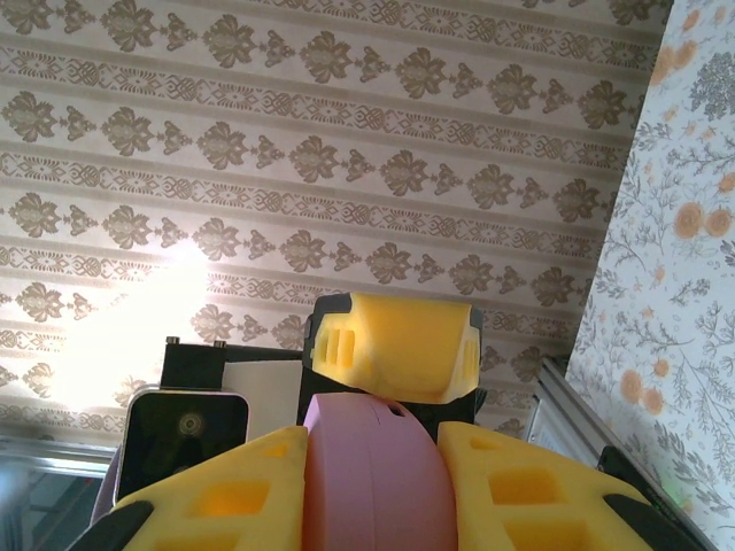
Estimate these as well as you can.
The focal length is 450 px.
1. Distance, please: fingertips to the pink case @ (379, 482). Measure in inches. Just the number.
1.0
